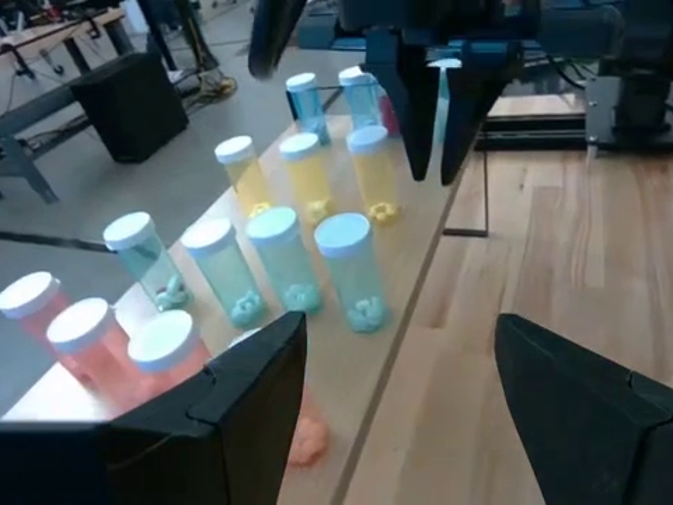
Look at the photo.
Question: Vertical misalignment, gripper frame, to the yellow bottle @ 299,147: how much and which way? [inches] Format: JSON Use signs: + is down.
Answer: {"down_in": -0.9}

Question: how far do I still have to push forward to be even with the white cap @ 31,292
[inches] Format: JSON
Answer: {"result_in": 4.1}

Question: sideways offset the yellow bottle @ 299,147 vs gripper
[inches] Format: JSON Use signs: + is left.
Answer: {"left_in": 2.2}

